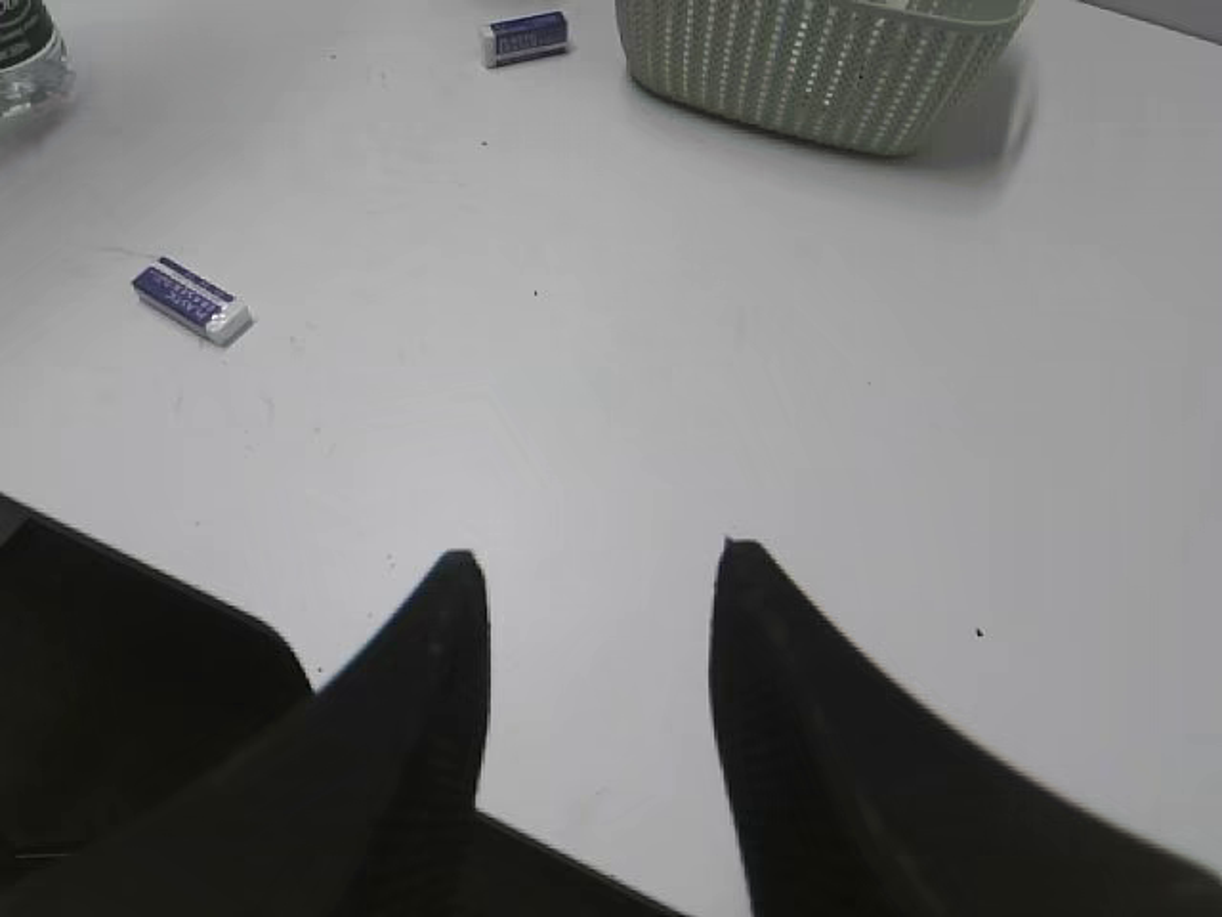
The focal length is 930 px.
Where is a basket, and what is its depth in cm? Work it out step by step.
Location: (860, 75)
Endpoints: (634, 77), (980, 77)
Apparent size = 980 - 634 = 346 px
True size ~ 17.6 cm
Distance from the camera = focal length * true size / apparent size = 930 * 17.6 / 346 = 47.3 cm
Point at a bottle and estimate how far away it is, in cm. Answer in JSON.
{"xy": [35, 71], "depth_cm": 47.0}
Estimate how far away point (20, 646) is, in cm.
106.6
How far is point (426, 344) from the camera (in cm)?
41.7
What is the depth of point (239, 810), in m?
0.067
